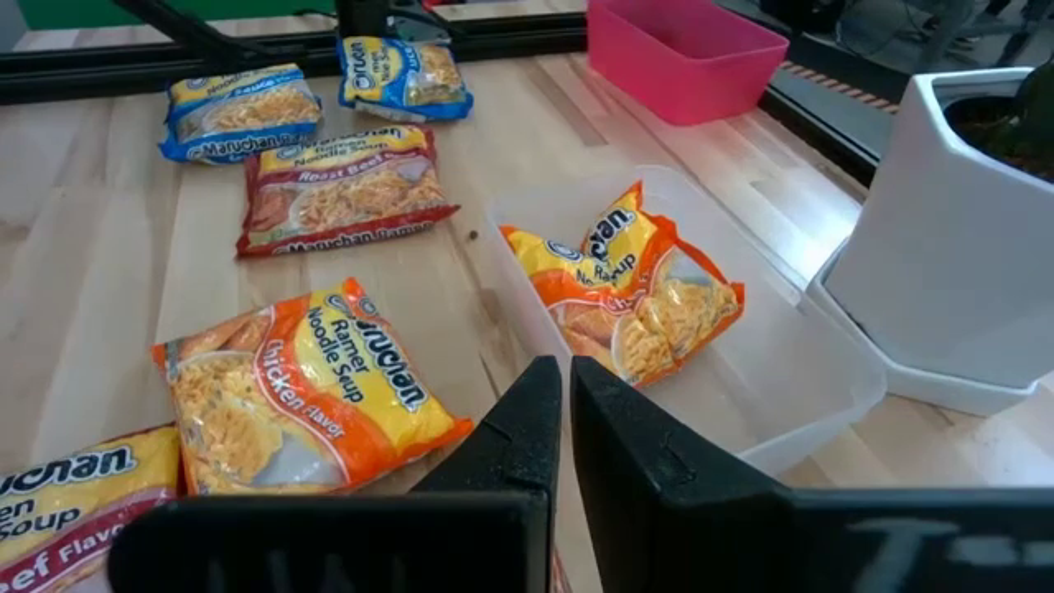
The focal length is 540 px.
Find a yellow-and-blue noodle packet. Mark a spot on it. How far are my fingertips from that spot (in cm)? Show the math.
Where the fingertips would meet: pixel (575, 386), depth ~ 10.9 cm
Yellow-and-blue noodle packet: pixel (242, 114), depth ~ 42.3 cm
Ahead = object depth - fingertip depth = 42.3 - 10.9 = 31.4 cm
Right of the fingertips ~ -23.1 cm
Down from the fingertips ~ -16.0 cm
Straight-line distance = sqrt(ahead**2 + right**2 + down**2) = sqrt(31.4**2 + (-23.1)**2 + (-16.0)**2) = 42.1 cm
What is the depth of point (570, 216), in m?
0.335
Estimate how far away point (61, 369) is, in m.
0.284
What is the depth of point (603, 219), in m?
0.323
